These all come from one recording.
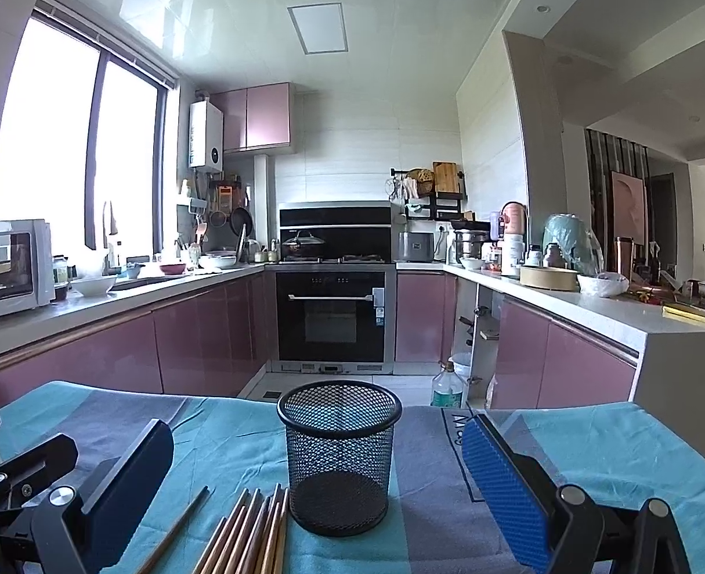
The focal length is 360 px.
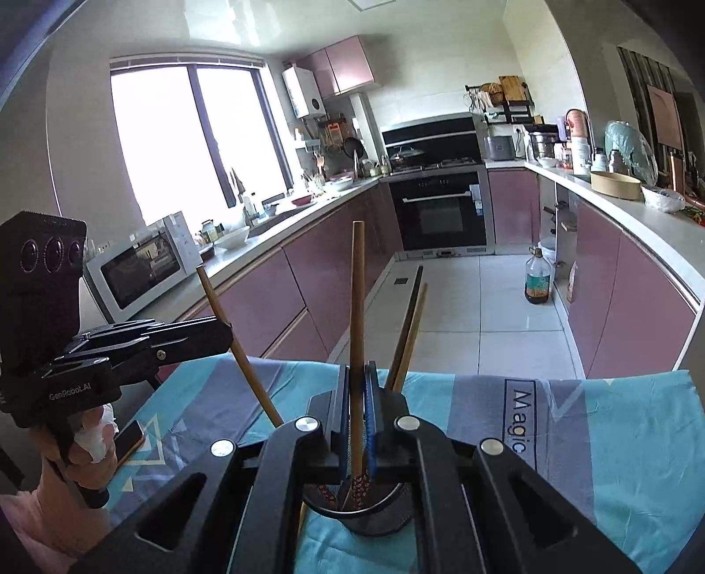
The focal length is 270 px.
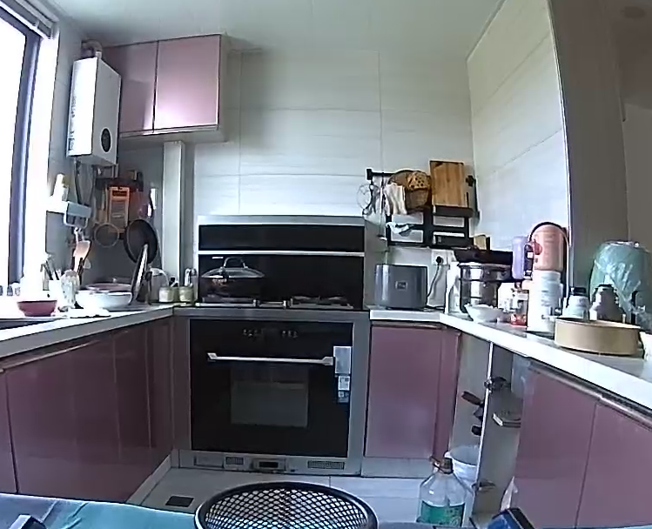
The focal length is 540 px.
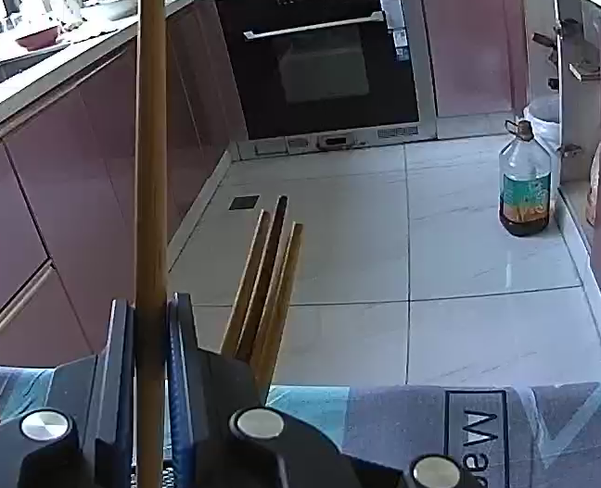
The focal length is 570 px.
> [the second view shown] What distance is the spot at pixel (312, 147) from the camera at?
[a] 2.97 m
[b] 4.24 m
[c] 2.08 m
c
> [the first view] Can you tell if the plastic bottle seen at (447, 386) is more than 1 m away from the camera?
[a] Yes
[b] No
a
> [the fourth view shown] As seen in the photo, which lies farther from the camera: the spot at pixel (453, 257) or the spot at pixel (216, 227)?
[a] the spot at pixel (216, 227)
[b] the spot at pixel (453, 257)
a
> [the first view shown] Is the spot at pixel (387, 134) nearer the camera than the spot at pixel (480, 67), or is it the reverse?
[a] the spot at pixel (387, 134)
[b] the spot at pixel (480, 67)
b
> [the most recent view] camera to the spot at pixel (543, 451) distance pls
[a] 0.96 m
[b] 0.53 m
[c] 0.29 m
c
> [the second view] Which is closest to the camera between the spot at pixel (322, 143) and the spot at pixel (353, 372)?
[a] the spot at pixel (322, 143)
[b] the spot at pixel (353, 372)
b
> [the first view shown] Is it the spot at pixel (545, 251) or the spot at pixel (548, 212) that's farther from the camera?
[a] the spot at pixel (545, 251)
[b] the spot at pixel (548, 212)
b
